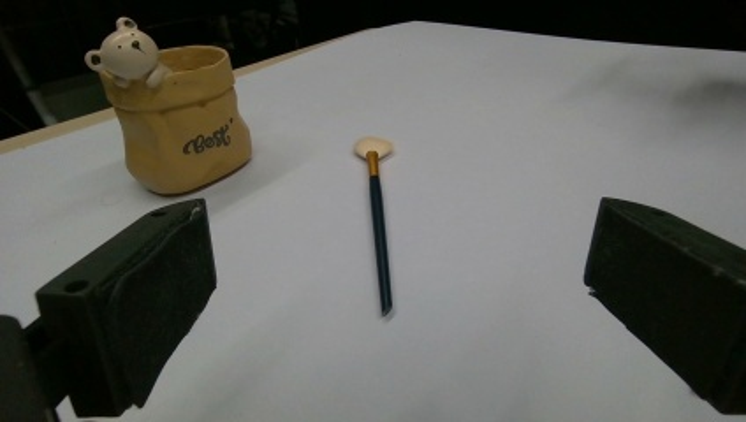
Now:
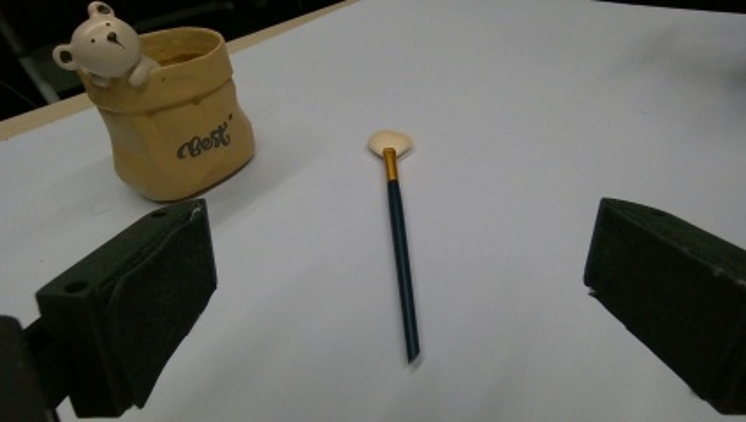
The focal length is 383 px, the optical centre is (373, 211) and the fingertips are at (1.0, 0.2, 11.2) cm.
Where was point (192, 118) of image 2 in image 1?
[198, 119]
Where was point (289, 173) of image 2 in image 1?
[281, 172]
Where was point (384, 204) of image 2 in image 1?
[367, 199]
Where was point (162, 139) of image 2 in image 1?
[171, 136]
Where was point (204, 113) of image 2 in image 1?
[209, 115]
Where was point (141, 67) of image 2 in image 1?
[157, 72]
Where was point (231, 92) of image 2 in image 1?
[232, 99]
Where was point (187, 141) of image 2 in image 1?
[192, 138]
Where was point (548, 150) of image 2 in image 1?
[518, 156]
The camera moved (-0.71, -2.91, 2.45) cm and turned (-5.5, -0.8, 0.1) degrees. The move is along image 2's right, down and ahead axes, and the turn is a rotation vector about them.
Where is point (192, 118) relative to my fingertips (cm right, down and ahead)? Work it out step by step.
Same point in image 1: (198, 119)
Lens distortion: small
With the camera's turn undone = (198, 119) rotated by (5.5, 0.8, -0.1) degrees = (199, 80)
Shift in y = 80 - 118 = -38 px
Pixels from centre = 80 - 211 = -131 px
Depth = (focal length * move down - pixels from centre * move ahead) / shift = (383 * (-2.91) - (-131) * 2.45) / (-38) = (-1114.53 - (-320.95)) / (-38) = -793.58 / (-38) = 20.9 cm
Right of the camera = (x - centre x) * depth / focal length = (192 - 373) * 20.9 / 383 = -9.9 cm
Down from the camera = (y - centre y) * depth / focal length = (118 - 211) * 20.9 / 383 = -5.1 cm
From the fingertips = (right, down, depth) - fingertips = (-9.9, -5.1, 20.9) - (1.0, 0.2, 11.2) = (-10.9, -5.3, 9.7) cm
Would closing now pinch that exact spot? no
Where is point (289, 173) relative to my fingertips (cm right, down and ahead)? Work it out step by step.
Same point in image 1: (281, 172)
Lens distortion: small
With the camera's turn undone = (281, 172) rotated by (5.5, 0.8, -0.1) degrees = (285, 135)
Shift in y = 135 - 173 = -38 px
Pixels from centre = 135 - 211 = -76 px
Depth = (focal length * move down - pixels from centre * move ahead) / shift = (383 * (-2.91) - (-76) * 2.45) / (-38) = (-1114.53 - (-186.2)) / (-38) = -928.33 / (-38) = 24.4 cm
Right of the camera = (x - centre x) * depth / focal length = (289 - 373) * 24.4 / 383 = -5.4 cm
Down from the camera = (y - centre y) * depth / focal length = (173 - 211) * 24.4 / 383 = -2.4 cm
From the fingertips = (right, down, depth) - fingertips = (-5.4, -2.4, 24.4) - (1.0, 0.2, 11.2) = (-6.4, -2.6, 13.2) cm
Would closing now pinch that exact spot? no
